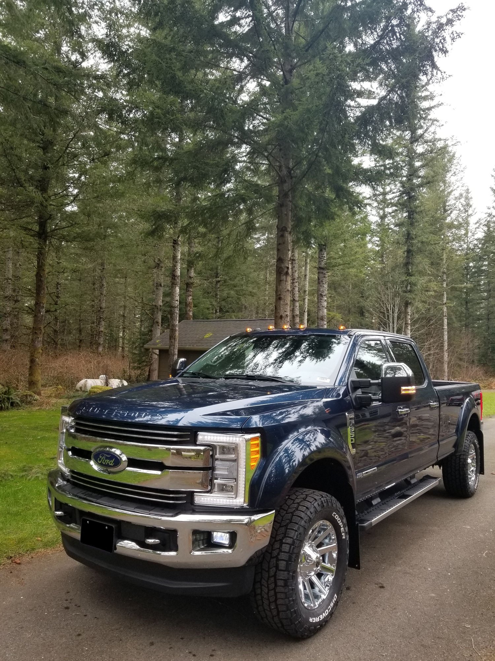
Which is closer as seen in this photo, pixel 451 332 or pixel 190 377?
pixel 190 377

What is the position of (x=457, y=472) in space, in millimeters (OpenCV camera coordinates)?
(2721, 1837, 5918)

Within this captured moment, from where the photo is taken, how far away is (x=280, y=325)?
31.1 ft

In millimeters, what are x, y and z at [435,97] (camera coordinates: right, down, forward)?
(9935, -12329, 24234)

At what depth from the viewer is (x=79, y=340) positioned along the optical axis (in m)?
38.4

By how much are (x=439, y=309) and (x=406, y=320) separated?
12.3 m

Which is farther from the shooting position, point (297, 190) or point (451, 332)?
point (451, 332)

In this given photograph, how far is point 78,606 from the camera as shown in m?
3.18

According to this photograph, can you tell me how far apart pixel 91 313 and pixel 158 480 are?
34975 millimetres

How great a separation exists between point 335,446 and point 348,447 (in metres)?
0.27

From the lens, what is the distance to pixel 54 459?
7160 millimetres

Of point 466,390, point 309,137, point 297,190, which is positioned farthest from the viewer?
point 297,190

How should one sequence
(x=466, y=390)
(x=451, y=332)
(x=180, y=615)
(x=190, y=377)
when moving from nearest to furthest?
(x=180, y=615) → (x=190, y=377) → (x=466, y=390) → (x=451, y=332)

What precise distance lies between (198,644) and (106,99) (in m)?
9.07

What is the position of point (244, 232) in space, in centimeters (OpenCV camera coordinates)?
(-8, -251, 1175)

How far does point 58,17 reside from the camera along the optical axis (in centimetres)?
830

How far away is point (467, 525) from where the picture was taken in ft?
16.6

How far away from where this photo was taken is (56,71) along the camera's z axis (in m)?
8.30

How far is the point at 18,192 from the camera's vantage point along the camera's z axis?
11.6 meters

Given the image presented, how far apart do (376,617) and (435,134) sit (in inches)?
1046

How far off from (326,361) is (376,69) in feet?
25.1

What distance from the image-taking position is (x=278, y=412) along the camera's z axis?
2883 mm

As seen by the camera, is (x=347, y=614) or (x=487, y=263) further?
(x=487, y=263)
